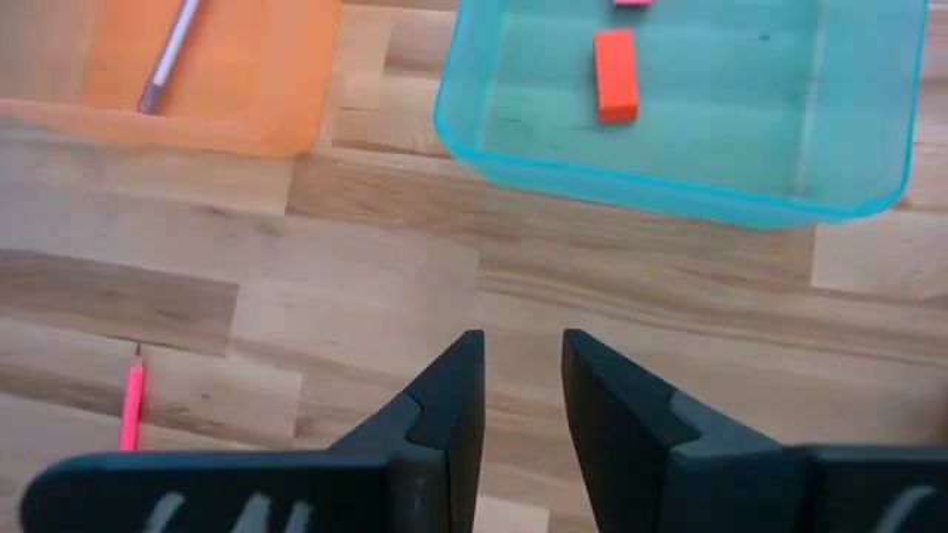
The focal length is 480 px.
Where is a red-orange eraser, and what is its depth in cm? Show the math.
Location: (616, 83)
Opposite edges: (613, 30), (619, 121)
Size in the image = √((619 − 613)² + (121 − 30)²) = 91 px
Real size ≈ 5.0 cm
Depth = focal length × real size / size in the image = 480 × 5.0 / 91 = 26.4 cm
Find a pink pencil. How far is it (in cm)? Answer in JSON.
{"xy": [137, 375], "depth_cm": 27.9}
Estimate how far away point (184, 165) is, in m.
0.294
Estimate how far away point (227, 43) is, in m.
0.300
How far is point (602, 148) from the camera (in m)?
0.263
